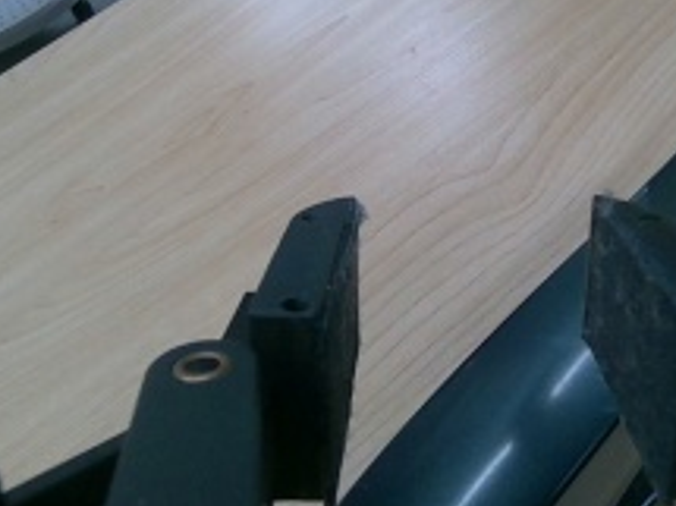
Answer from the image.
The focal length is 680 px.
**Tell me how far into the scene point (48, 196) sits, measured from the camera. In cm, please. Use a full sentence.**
The depth of point (48, 196) is 39.3 centimetres.

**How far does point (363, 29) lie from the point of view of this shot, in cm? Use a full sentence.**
From where the picture was taken, point (363, 29) is about 39.2 centimetres away.

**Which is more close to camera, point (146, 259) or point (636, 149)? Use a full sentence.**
Between point (146, 259) and point (636, 149), the one that comes first in depth is point (636, 149).

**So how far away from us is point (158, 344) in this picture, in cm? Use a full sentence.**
Seen from the camera, point (158, 344) lies at a depth of 30.2 centimetres.

